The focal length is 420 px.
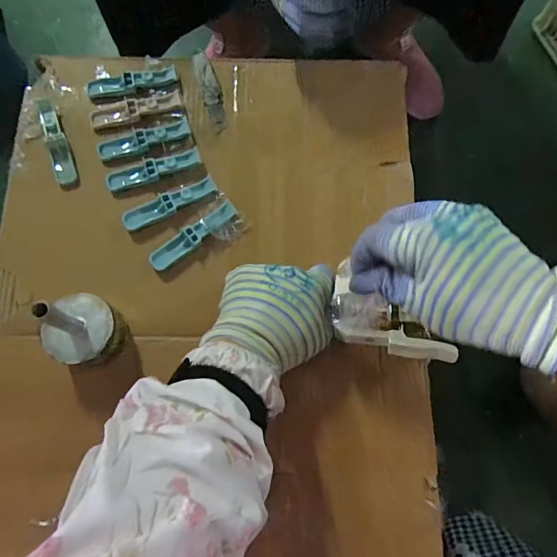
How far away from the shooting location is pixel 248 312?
1.123 ft

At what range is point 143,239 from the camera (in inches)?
16.82

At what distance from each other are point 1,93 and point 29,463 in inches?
32.00

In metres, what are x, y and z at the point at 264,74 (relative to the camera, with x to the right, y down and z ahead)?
(-0.016, -0.237, 0.485)

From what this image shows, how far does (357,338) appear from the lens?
0.351 metres

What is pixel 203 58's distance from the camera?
0.477 metres

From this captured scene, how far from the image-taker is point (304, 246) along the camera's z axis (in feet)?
1.428

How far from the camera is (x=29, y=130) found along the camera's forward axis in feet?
1.493

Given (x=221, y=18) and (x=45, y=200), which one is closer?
(x=45, y=200)

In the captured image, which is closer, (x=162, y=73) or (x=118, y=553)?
(x=118, y=553)

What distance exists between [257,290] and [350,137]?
0.736ft

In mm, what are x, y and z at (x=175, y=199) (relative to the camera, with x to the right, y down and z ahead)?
(-107, -83, 435)

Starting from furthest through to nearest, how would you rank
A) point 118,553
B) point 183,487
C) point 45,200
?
point 45,200 > point 183,487 > point 118,553

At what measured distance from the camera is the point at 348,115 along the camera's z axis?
0.471 m

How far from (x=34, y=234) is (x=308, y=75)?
345mm

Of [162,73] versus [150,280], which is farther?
[162,73]

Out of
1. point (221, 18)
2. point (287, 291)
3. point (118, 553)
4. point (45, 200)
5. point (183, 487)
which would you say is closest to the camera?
point (118, 553)

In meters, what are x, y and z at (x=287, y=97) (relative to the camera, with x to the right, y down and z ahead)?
(0.011, -0.206, 0.478)

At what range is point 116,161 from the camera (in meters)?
0.449

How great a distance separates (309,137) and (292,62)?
99 millimetres

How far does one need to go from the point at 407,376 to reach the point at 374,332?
3.18 inches

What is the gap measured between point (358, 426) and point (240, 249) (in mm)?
208

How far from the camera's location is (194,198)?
17.25 inches
